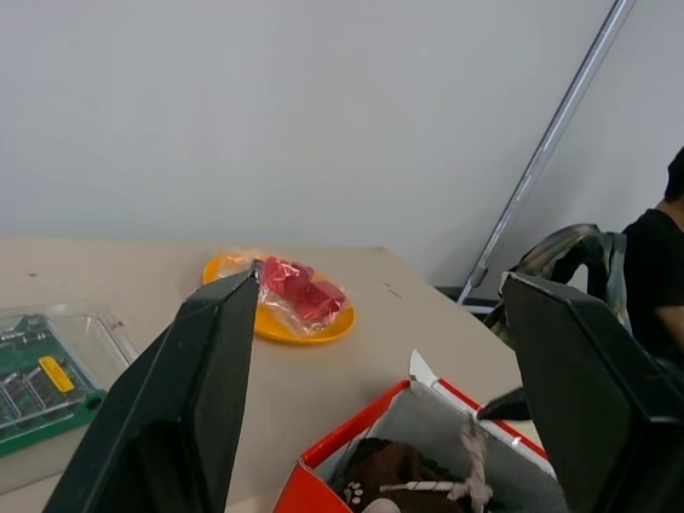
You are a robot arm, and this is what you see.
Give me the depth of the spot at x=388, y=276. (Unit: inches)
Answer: ~31.1 in.
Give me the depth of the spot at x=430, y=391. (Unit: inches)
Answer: ~14.1 in.
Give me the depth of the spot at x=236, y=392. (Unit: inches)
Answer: ~3.2 in.
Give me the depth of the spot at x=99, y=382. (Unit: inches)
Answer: ~14.1 in.
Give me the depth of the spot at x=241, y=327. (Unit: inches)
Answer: ~3.4 in.
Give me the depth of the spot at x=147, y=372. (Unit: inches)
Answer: ~2.6 in.
